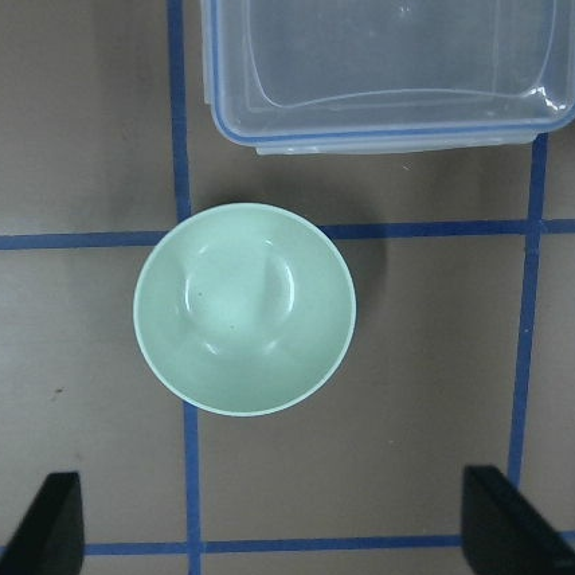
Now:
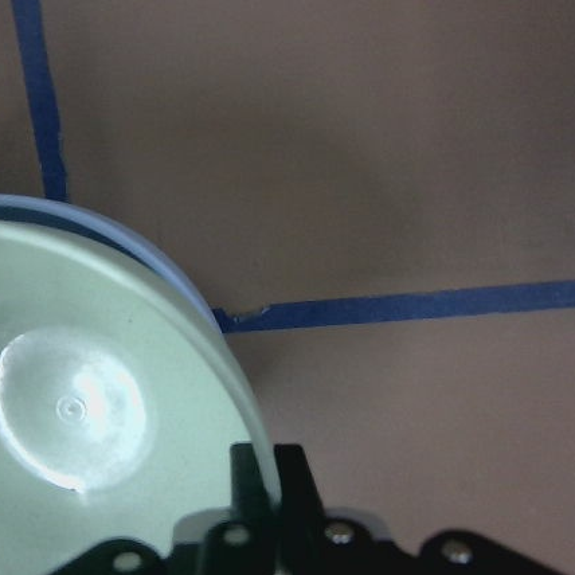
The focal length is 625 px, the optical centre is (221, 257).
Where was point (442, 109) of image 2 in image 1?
[12, 144]
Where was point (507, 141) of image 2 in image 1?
[43, 162]
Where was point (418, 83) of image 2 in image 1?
[0, 131]
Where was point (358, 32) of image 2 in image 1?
out of view
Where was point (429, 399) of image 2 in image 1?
[13, 293]
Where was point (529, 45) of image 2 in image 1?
[50, 117]
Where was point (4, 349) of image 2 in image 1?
out of view
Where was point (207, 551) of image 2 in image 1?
on the gripper
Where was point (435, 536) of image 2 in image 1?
on the gripper
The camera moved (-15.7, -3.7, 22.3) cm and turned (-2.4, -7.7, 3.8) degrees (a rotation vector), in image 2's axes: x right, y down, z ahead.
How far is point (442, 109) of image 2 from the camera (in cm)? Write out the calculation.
Match in image 1: (12, 144)
Lens distortion: small
Corrected for the turn = (12, 144) rotated by (2.4, 7.7, -3.8) degrees = (93, 132)
Disparity in x = 93 - 442 = -349 px
Pixels from centre = 93 - 221 = -128 px
Depth = (focal length * move right - pixels from centre * move ahead) / disparity = (625 * (-15.7) - (-128) * 22.3) / (-349) = (-9812.5 - (-2854.4)) / (-349) = -6958.1 / (-349) = 19.9 cm
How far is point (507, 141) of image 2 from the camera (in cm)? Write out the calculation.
Match in image 1: (43, 162)
Lens distortion: small
Corrected for the turn = (43, 162) rotated by (2.4, 7.7, -3.8) degrees = (123, 147)
Disparity in x = 123 - 507 = -384 px
Pixels from centre = 123 - 221 = -98 px
Depth = (focal length * move right - pixels from centre * move ahead) / disparity = (625 * (-15.7) - (-98) * 22.3) / (-384) = (-9812.5 - (-2185.4)) / (-384) = -7627.1 / (-384) = 19.9 cm
